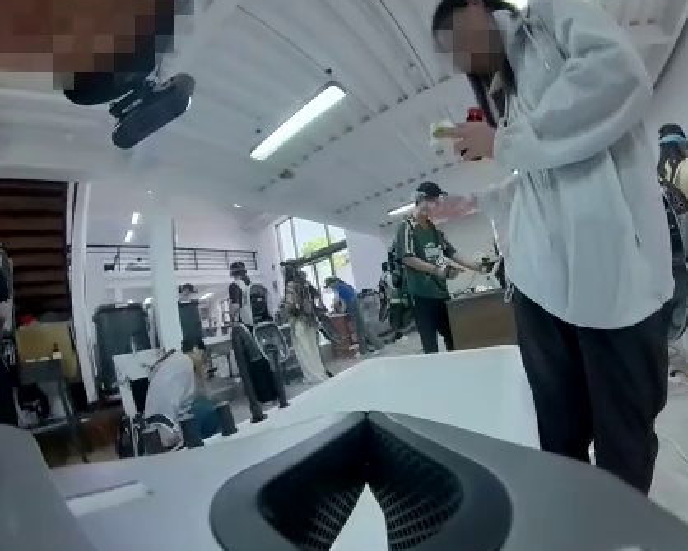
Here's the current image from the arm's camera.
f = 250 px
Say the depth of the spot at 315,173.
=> 3551 millimetres.
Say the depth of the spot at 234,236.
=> 6222 millimetres.
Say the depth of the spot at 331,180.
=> 3890 millimetres.
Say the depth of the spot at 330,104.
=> 1946 millimetres.
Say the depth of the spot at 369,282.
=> 5509 millimetres.
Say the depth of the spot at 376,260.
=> 5578 millimetres.
